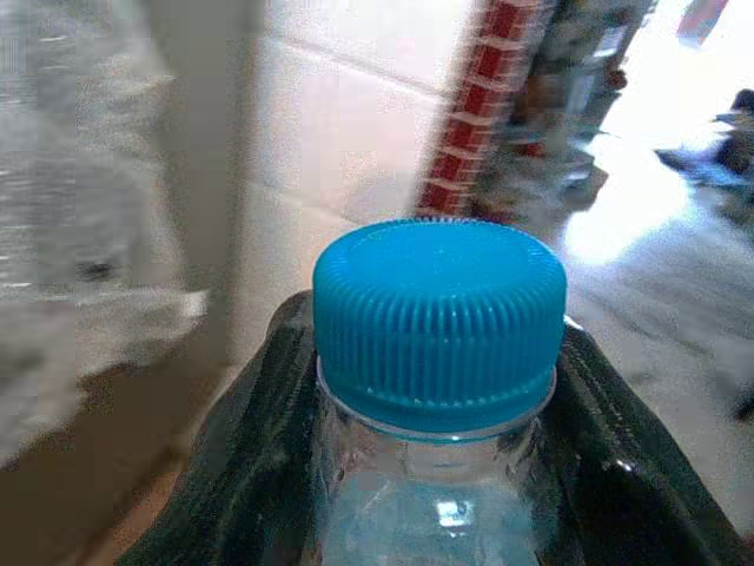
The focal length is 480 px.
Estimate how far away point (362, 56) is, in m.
0.600
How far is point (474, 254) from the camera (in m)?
0.069
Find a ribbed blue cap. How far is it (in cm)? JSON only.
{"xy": [438, 318], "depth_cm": 5.6}
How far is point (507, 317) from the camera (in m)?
0.057
